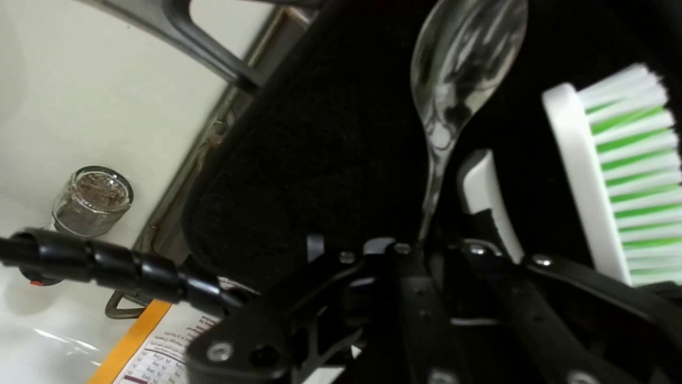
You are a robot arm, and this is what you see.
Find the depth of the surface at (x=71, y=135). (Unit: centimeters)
The depth is 28.9 cm.

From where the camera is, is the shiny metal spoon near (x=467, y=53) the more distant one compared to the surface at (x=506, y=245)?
no

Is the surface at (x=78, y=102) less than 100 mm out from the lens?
no

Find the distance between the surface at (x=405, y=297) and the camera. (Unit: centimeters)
9.5 cm, roughly.

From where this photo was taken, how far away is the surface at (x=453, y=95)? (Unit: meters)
Looks like 0.130 m.

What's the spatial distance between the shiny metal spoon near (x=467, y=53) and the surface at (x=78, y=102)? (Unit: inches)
Just about 10.7 in.

